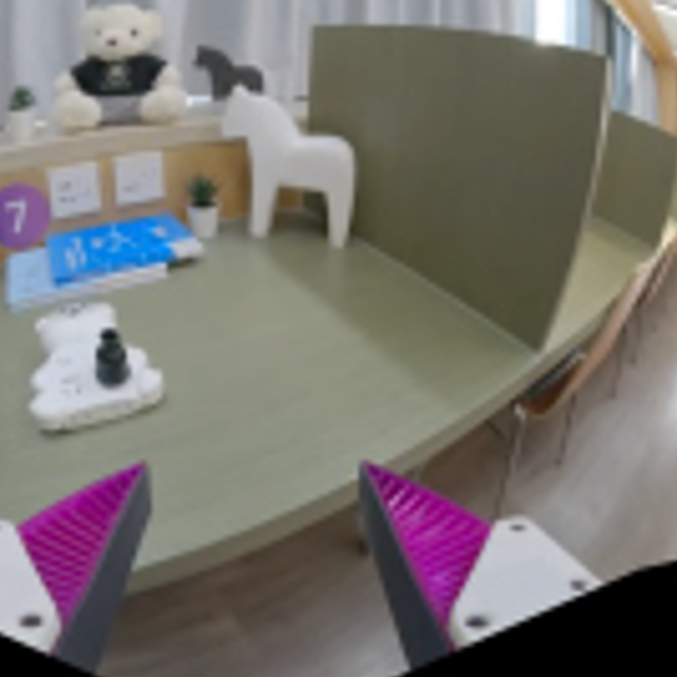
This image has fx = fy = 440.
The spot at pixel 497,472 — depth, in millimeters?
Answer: about 1305 millimeters
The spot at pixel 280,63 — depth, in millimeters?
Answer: about 1147 millimeters
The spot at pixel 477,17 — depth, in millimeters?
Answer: about 1316 millimeters
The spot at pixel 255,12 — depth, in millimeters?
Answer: about 971 millimeters
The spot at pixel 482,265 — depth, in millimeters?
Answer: about 599 millimeters
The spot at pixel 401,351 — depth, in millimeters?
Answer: about 544 millimeters
